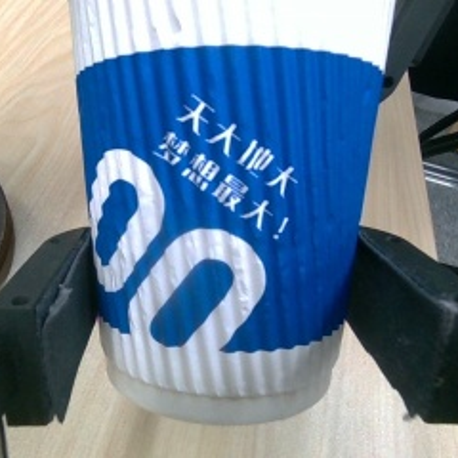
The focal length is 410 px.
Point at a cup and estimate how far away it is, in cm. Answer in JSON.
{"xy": [229, 86], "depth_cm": 5.6}
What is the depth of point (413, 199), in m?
0.249
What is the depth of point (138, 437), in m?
0.149
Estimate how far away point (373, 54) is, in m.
0.063
